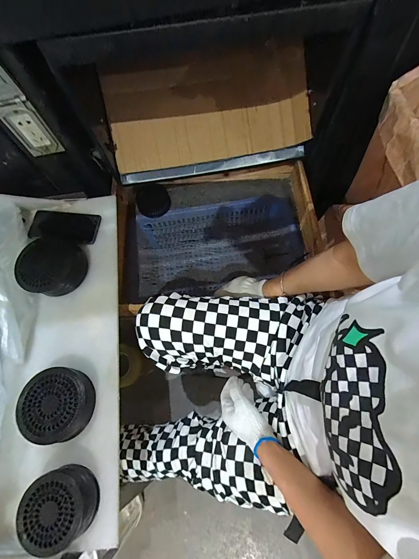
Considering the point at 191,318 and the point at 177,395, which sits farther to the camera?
the point at 177,395

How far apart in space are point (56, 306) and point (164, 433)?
14.55 inches

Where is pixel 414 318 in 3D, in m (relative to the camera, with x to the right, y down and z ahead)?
(0.157, 0.030, 0.206)

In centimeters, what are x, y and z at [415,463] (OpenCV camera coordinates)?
(14.7, 13.1, 19.2)

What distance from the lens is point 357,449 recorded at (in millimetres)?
244

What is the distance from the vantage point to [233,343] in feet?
1.608

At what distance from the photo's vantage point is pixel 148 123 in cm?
67.3

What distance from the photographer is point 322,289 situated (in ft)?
1.632

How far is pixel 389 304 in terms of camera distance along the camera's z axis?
0.245 meters

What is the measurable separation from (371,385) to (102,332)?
472mm

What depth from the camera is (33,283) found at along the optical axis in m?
0.531

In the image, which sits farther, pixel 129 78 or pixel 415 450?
pixel 129 78

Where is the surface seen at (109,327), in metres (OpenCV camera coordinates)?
(-0.204, 0.097, 0.548)

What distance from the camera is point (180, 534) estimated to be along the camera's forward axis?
2.449 feet

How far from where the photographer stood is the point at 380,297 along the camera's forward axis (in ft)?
0.880

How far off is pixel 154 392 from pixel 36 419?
0.477m

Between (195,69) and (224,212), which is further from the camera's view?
(224,212)

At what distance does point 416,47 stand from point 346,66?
0.120 metres

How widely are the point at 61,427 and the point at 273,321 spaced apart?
40.6cm

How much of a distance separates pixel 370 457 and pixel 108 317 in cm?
48.0

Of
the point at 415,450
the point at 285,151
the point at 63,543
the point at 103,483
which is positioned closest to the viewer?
the point at 415,450

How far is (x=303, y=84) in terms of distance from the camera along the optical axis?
2.075 ft

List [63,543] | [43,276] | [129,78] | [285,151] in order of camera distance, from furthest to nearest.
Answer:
[285,151], [129,78], [43,276], [63,543]
